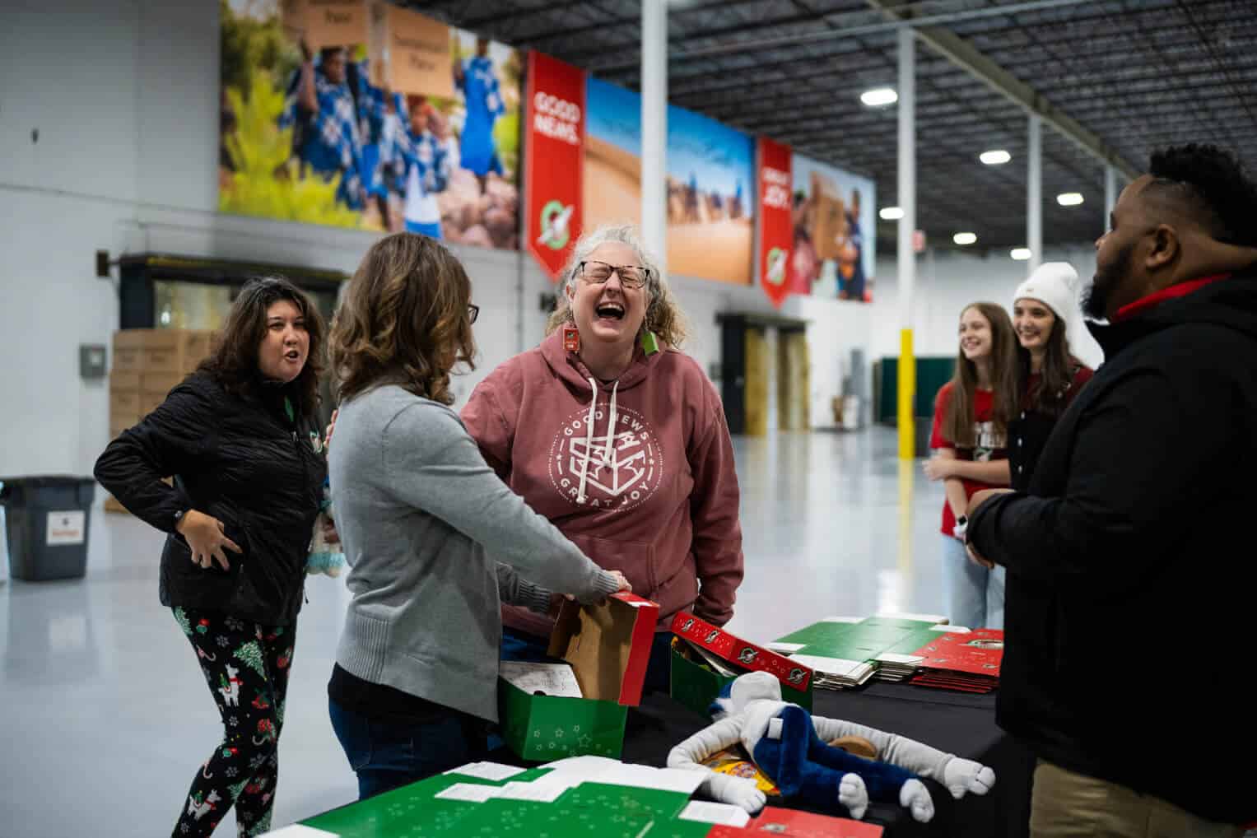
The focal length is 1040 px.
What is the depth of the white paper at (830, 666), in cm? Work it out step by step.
Endpoints: (789, 656), (872, 666)
Actual size ≈ 18.6 cm
Apparent size = sqrt((872 - 789)^2 + (666 - 656)^2) = 84 px
Depth = focal length * actual size / apparent size = 1040 * 18.6 / 84 = 230.3 cm
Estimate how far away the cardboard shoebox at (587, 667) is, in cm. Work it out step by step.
Endpoints: (614, 594), (613, 759)
Actual size ≈ 27.8 cm
Apparent size = sqrt((614 - 613)^2 + (759 - 594)^2) = 165 px
Depth = focal length * actual size / apparent size = 1040 * 27.8 / 165 = 175.2 cm
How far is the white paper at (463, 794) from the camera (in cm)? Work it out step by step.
Endpoints: (439, 791), (496, 796)
Actual size ≈ 8.4 cm
Apparent size = sqrt((496 - 439)^2 + (796 - 791)^2) = 57 px
Depth = focal length * actual size / apparent size = 1040 * 8.4 / 57 = 153.3 cm
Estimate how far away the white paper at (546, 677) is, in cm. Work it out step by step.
Endpoints: (500, 677), (577, 681)
Actual size ≈ 13.7 cm
Apparent size = sqrt((577 - 500)^2 + (681 - 677)^2) = 77 px
Depth = focal length * actual size / apparent size = 1040 * 13.7 / 77 = 185.0 cm
